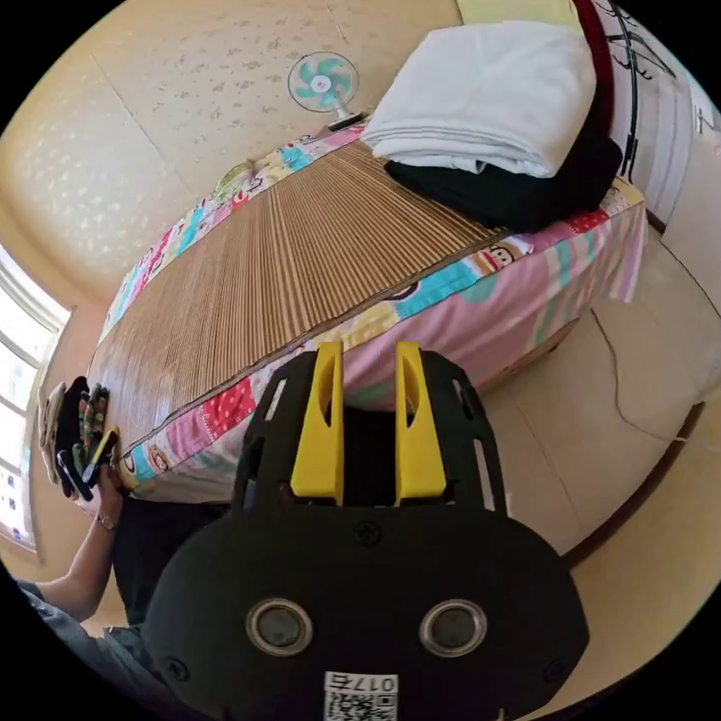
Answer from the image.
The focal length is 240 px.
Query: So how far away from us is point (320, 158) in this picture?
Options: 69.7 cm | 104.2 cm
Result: 69.7 cm
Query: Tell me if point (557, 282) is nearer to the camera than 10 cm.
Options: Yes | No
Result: No
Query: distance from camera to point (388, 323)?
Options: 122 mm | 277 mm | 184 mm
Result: 277 mm
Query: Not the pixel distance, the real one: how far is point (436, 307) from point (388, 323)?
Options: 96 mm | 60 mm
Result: 60 mm
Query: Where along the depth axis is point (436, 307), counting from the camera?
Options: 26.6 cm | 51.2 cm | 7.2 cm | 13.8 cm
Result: 26.6 cm
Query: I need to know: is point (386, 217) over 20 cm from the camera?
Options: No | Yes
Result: Yes
